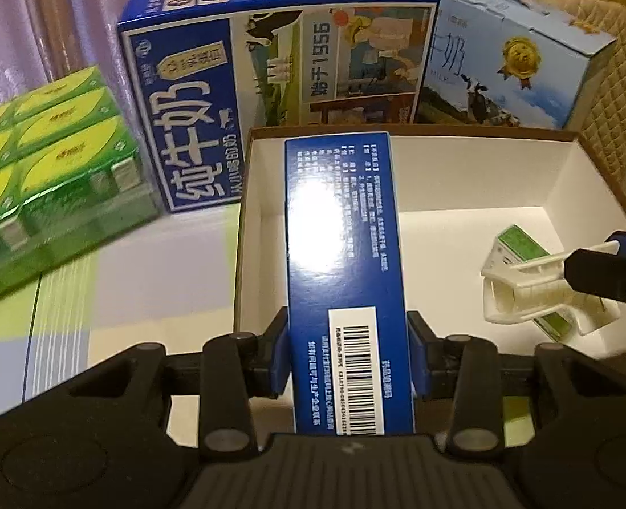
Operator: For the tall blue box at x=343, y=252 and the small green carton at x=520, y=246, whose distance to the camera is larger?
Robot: the small green carton
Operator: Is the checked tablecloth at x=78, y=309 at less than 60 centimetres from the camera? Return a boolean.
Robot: true
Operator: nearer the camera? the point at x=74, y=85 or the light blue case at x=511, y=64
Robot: the light blue case at x=511, y=64
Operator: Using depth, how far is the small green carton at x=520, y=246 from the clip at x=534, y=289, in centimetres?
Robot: 20.2 centimetres
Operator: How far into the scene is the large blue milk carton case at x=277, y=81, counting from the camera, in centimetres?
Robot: 36.0 centimetres
